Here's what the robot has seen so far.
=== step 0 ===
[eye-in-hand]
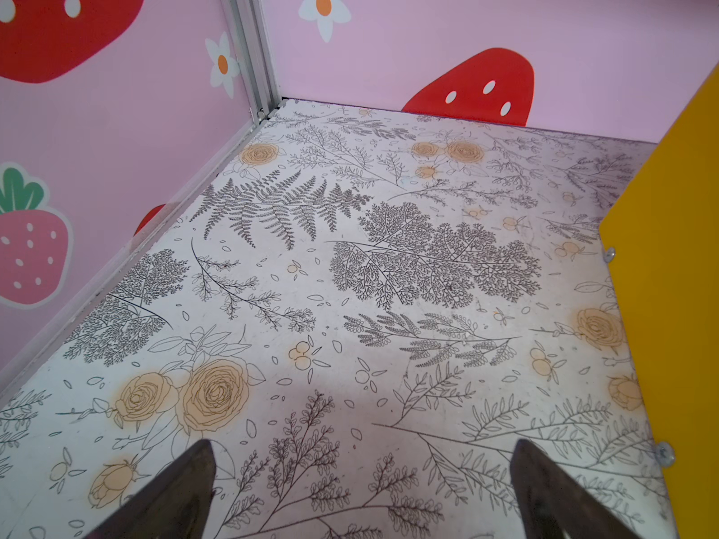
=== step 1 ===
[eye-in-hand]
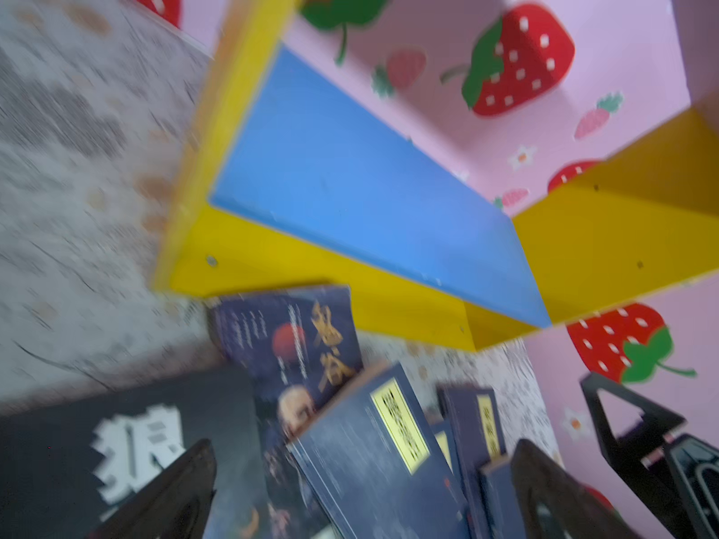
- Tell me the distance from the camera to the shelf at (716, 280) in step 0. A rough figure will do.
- 13 centimeters
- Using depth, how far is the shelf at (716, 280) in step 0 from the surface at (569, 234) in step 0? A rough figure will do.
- 11 centimeters
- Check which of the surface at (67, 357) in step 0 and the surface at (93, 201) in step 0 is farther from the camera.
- the surface at (93, 201) in step 0
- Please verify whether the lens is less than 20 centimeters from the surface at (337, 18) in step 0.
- no
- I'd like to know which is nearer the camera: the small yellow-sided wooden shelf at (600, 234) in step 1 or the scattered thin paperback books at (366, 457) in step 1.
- the scattered thin paperback books
